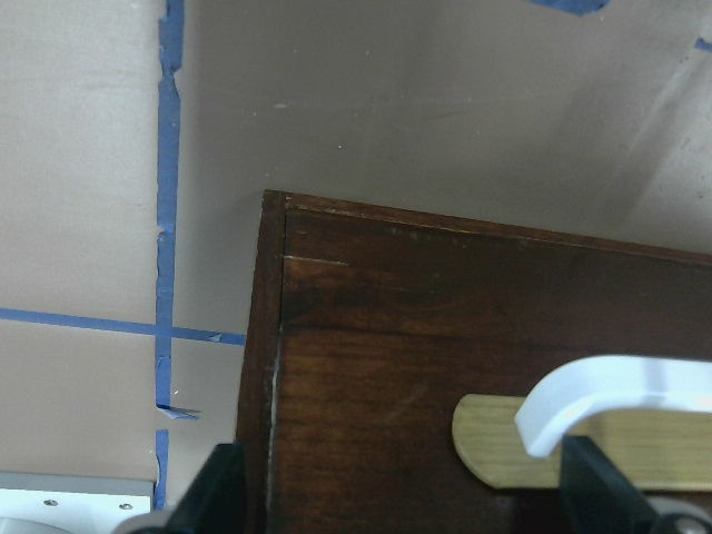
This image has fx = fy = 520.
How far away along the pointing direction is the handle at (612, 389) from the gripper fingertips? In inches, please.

0.4 inches

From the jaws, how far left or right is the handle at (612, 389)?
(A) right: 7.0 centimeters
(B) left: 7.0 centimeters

(A) right: 7.0 centimeters

